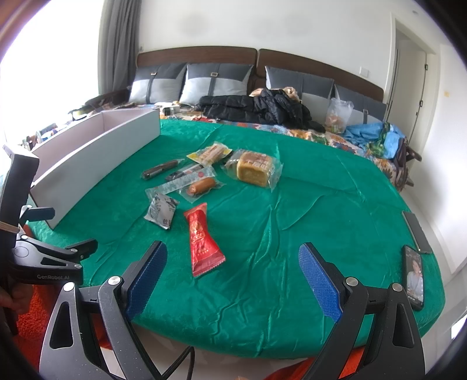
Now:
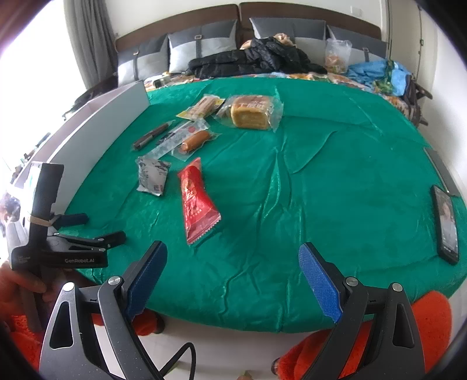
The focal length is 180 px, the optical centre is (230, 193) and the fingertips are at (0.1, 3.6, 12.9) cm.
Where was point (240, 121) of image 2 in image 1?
[244, 176]
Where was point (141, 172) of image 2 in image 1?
[154, 205]
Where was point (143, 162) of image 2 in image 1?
[158, 196]
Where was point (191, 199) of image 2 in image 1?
[200, 239]
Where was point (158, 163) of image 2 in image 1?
[169, 200]
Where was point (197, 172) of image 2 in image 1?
[203, 216]
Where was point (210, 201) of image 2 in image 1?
[216, 245]
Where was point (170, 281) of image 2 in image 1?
[171, 303]
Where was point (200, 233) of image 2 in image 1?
[205, 268]
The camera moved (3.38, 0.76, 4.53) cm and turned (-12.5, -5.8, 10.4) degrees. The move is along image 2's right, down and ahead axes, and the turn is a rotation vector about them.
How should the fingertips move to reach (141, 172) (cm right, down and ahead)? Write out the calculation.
Same point in image 1: (154, 205)
Lens distortion: too large to triangulate
Estimated depth ~ 23.5 cm
Right of the camera ~ -12.8 cm
Down from the camera ~ -3.0 cm
From the fingertips = (right, down, depth) - fingertips = (-12.8, -3.0, 23.5) - (0.1, 3.6, 12.9) = (-12.9, -6.6, 10.6) cm
Between the fingers? no
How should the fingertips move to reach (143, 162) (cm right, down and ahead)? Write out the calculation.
Same point in image 1: (158, 196)
Lens distortion: too large to triangulate
Estimated depth ~ 23.2 cm
Right of the camera ~ -12.4 cm
Down from the camera ~ -4.4 cm
From the fingertips = (right, down, depth) - fingertips = (-12.4, -4.4, 23.2) - (0.1, 3.6, 12.9) = (-12.5, -8.0, 10.3) cm
Between the fingers? no
